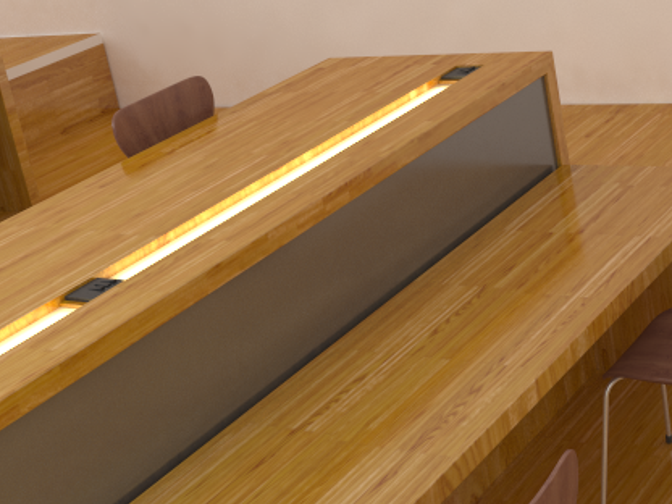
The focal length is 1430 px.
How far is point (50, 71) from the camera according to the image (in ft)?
21.6

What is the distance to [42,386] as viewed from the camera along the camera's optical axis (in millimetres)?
2452

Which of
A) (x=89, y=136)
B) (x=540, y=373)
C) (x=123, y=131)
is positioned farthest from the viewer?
(x=89, y=136)

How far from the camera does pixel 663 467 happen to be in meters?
3.51

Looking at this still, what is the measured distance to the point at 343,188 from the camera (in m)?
3.11

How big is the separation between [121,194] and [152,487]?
90 centimetres

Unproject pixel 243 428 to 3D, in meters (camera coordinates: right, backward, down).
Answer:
(-0.18, -2.81, 0.34)

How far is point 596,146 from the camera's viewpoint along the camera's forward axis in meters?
4.95

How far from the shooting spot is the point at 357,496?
2481 millimetres

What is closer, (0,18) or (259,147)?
(259,147)

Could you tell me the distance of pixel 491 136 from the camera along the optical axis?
3630 millimetres

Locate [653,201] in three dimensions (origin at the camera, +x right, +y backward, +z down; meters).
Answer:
(0.79, -3.51, -0.13)

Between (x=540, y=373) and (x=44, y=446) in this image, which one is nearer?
(x=44, y=446)

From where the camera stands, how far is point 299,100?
12.7ft

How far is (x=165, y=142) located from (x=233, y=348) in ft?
3.31

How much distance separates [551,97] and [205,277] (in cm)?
145

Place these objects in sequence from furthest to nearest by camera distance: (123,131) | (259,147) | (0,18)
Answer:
(0,18) > (123,131) > (259,147)

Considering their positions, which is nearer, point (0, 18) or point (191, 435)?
point (191, 435)

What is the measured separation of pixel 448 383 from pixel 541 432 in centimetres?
107

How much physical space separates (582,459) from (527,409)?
96cm

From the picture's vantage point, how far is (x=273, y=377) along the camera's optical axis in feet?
9.73

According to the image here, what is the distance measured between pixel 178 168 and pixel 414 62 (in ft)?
2.92

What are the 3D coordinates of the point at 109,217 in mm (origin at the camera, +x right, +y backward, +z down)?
(-498, -3205, -79)
